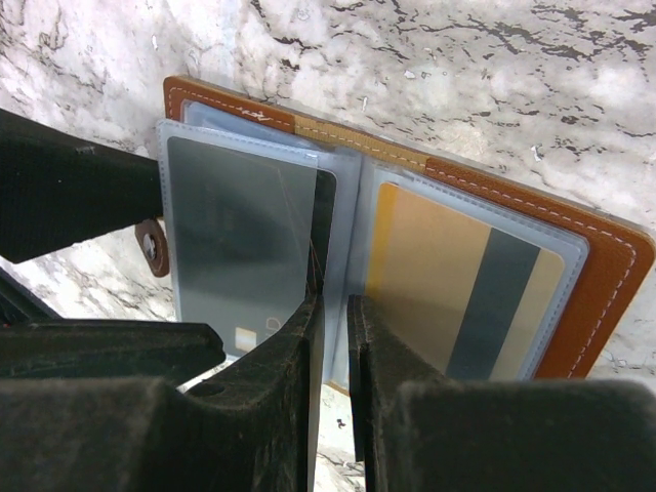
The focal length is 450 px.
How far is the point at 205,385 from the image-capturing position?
7.7 centimetres

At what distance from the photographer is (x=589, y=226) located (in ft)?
0.320

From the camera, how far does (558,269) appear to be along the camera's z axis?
0.339 feet

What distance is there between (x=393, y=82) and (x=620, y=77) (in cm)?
5.4

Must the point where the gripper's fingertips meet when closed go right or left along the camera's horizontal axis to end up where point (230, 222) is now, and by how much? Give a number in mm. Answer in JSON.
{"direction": "left", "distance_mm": 36}

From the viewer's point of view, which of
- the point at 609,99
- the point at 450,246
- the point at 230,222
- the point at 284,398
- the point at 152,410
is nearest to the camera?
the point at 152,410

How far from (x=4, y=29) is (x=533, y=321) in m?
0.268

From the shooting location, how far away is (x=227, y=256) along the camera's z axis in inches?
6.14

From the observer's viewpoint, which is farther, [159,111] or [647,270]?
[159,111]

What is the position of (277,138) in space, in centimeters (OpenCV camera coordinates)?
(-1.5, -3.3, 13.7)

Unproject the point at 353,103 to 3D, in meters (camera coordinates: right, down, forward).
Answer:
(0.007, -0.041, 0.127)

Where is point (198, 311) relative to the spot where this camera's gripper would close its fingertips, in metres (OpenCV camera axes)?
(-0.053, 0.005, 0.023)

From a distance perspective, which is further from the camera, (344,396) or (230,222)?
(344,396)

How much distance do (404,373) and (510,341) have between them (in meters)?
0.052

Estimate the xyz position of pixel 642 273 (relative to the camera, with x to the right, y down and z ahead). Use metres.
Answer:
(0.071, 0.006, 0.094)

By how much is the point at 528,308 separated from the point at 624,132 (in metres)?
0.047

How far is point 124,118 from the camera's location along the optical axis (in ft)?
0.641

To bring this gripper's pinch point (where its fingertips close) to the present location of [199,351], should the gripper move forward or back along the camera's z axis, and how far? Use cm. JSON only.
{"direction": "back", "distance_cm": 3.4}

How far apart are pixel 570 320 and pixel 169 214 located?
0.418 feet

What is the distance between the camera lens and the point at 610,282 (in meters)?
0.098

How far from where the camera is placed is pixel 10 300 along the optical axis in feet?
1.224

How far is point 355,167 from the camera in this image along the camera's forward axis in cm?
12.7

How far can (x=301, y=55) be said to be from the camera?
132mm

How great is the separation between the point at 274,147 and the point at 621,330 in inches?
4.19

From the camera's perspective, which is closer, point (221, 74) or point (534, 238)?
point (534, 238)

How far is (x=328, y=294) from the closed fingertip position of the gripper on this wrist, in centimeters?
0.5

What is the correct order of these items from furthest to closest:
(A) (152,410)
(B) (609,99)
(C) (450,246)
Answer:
(C) (450,246) → (B) (609,99) → (A) (152,410)
